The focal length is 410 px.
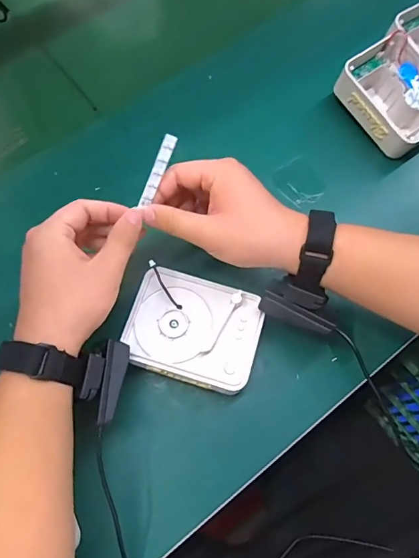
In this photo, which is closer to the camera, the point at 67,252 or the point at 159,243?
the point at 67,252

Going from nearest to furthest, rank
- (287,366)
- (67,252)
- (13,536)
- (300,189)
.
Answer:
(13,536), (67,252), (287,366), (300,189)

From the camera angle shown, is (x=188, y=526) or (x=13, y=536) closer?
(x=13, y=536)

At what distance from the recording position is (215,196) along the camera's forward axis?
34.9 cm

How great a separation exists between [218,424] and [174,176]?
0.805 ft

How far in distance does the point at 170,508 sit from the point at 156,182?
0.298 meters

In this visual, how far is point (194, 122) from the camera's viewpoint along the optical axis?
0.632 m

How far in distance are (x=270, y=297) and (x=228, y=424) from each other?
13.9 centimetres

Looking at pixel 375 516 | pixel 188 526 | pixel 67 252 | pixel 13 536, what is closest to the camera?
pixel 13 536

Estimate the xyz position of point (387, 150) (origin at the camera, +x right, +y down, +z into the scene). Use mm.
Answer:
(217, -156, 498)

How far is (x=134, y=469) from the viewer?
1.247 ft

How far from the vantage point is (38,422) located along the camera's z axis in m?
0.287

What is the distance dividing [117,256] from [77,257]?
0.033m

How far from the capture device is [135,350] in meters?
0.382

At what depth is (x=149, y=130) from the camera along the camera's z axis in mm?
647

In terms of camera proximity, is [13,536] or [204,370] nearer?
[13,536]

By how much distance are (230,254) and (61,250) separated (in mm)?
139

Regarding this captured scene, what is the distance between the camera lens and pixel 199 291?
0.404m

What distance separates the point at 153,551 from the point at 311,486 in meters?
0.313

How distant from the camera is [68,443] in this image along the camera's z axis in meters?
0.309

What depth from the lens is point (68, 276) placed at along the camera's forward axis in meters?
0.321

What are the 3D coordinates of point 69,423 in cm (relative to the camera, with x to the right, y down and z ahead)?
(-10.8, 11.2, 31.2)

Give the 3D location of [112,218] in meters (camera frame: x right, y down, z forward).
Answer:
(-0.087, -0.055, 0.365)
